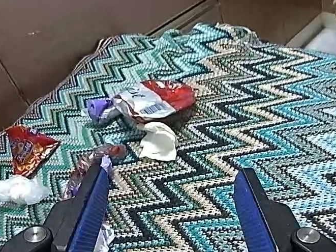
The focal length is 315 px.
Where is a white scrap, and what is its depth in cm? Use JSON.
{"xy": [158, 141], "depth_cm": 36.4}
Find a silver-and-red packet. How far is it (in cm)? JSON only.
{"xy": [156, 101], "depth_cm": 38.9}
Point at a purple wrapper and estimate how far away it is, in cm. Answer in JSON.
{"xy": [96, 110], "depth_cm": 42.7}
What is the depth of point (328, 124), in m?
0.31
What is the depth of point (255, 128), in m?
0.34
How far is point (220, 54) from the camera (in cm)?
45.9
